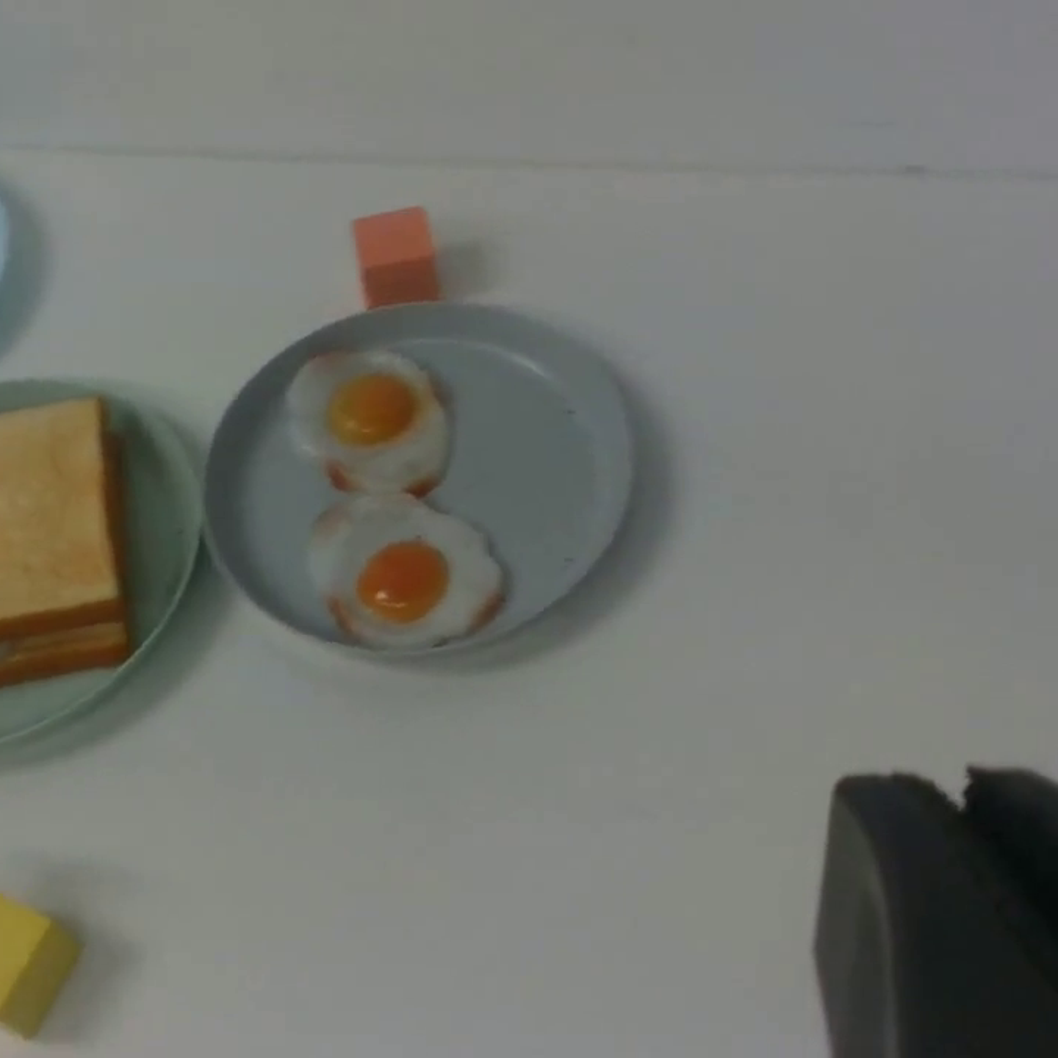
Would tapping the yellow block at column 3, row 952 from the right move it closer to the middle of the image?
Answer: No
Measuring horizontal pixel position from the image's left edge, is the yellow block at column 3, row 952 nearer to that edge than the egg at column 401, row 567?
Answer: Yes
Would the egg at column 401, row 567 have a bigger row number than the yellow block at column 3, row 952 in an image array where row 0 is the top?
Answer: No
